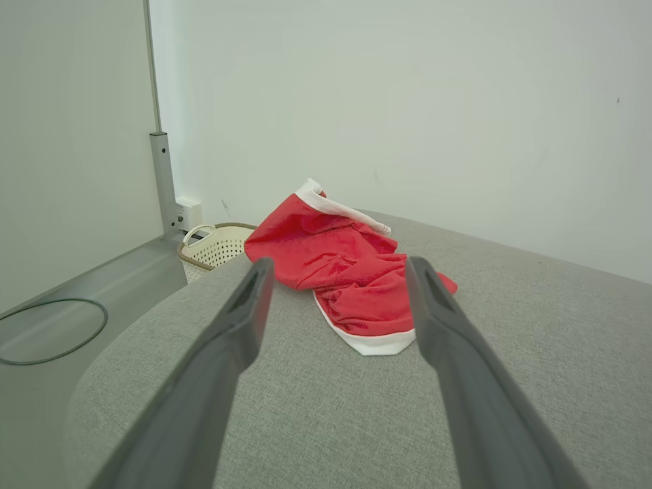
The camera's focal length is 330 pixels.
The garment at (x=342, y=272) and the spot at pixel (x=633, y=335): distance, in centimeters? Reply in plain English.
~26.8 cm

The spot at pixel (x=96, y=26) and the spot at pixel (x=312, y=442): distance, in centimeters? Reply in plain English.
~82.3 cm

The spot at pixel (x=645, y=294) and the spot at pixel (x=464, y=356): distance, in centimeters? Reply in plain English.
~42.9 cm

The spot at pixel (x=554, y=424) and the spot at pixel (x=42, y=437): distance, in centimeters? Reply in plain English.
~63.3 cm

